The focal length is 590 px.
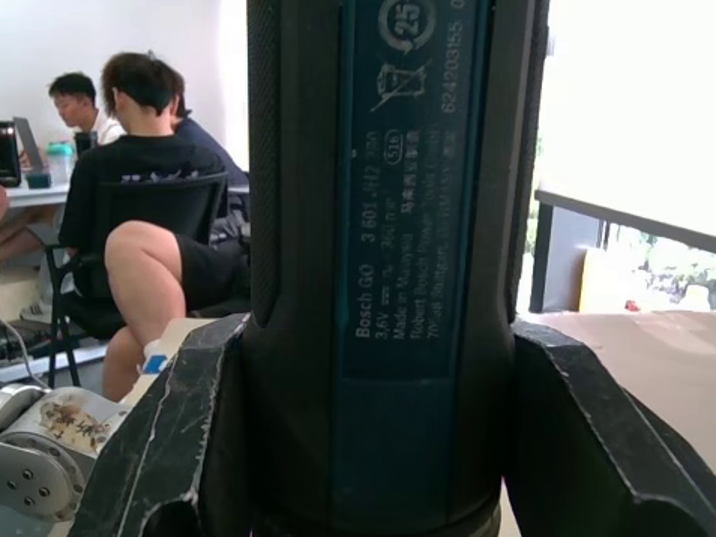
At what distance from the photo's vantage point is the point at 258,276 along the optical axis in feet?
0.233

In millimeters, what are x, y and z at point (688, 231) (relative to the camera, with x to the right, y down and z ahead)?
(586, -66, 1066)

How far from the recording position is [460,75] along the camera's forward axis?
0.200 ft

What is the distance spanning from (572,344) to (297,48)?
4.9 centimetres

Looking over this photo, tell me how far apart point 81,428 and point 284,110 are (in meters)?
0.293

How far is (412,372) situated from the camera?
0.070 m

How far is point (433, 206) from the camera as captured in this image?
6.4 centimetres

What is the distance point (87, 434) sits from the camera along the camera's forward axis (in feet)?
0.983

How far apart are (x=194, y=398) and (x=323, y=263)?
0.021 m

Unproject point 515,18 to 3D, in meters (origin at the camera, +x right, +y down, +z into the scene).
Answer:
(0.016, -0.026, 0.061)

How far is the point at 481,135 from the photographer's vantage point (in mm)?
63

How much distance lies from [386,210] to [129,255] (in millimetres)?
1272

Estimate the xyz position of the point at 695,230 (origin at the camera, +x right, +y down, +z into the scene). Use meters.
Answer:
(0.590, -0.067, 1.050)

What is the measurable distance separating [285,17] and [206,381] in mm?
42

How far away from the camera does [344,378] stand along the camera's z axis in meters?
0.069

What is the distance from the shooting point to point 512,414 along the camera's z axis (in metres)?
0.081

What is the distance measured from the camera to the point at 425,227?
0.211ft
